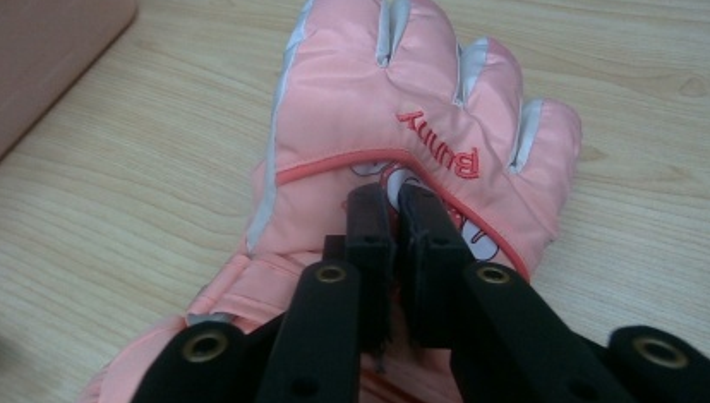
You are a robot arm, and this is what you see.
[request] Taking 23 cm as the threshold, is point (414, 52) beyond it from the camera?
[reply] Nope.
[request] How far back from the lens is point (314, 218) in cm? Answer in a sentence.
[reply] Point (314, 218) has a depth from the camera of 12 cm.
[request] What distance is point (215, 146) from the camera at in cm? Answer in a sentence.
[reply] The z-distance from the camera to point (215, 146) is 21 cm.
